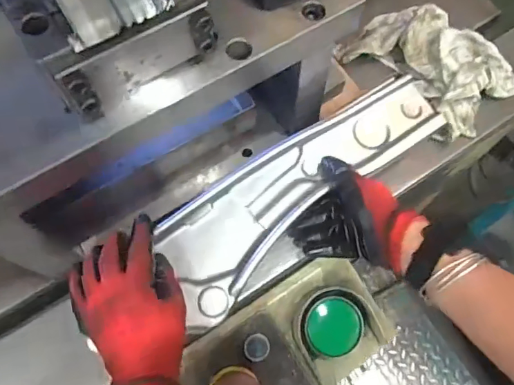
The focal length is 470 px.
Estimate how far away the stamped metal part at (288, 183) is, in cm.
51.4
